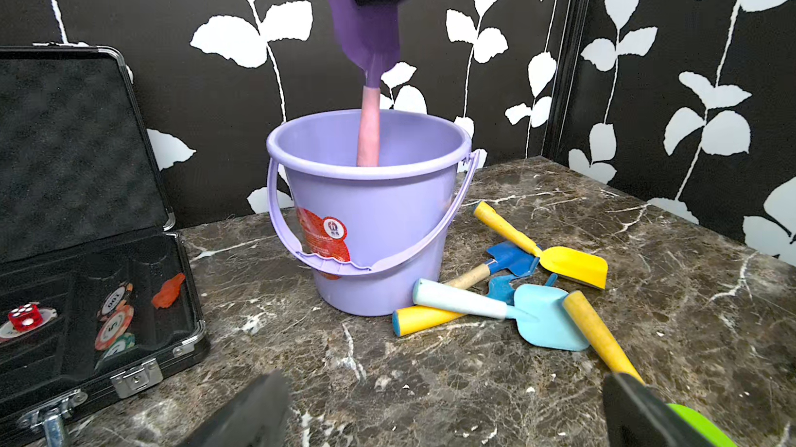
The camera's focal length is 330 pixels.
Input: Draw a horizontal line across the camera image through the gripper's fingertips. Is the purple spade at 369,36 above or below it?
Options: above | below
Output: above
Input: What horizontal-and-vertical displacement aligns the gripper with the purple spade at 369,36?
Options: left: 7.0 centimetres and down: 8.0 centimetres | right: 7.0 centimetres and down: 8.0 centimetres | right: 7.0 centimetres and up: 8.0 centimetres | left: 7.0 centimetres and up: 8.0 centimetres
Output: left: 7.0 centimetres and up: 8.0 centimetres
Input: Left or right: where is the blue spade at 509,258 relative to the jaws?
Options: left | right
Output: right
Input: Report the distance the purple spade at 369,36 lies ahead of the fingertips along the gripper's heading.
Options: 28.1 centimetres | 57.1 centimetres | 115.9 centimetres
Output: 28.1 centimetres
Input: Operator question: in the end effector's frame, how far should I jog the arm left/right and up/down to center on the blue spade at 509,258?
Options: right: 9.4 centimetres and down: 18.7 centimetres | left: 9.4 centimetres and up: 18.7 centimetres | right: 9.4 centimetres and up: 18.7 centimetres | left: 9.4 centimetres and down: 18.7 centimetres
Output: right: 9.4 centimetres and down: 18.7 centimetres
